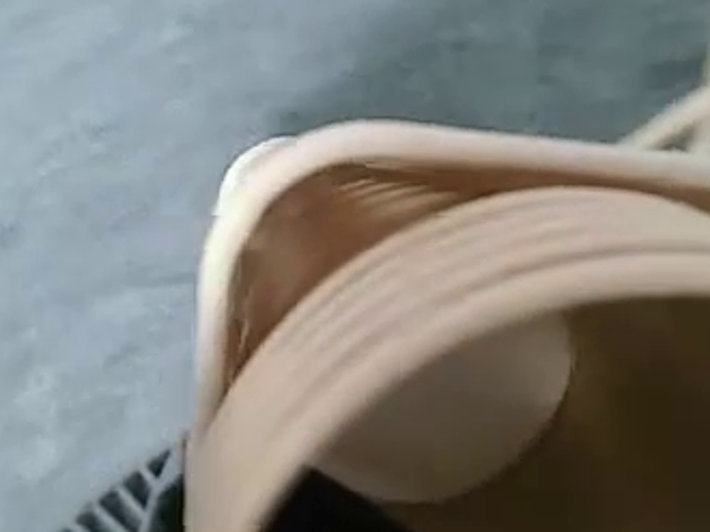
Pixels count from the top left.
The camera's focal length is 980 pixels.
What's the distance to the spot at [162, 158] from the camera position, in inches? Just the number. 10.8
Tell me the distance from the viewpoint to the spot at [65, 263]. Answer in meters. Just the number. 0.280
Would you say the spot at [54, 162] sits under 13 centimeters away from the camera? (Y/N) N
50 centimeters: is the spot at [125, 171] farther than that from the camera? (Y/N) N
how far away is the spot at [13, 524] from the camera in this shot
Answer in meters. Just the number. 0.289
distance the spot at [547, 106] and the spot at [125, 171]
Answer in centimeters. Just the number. 11.6
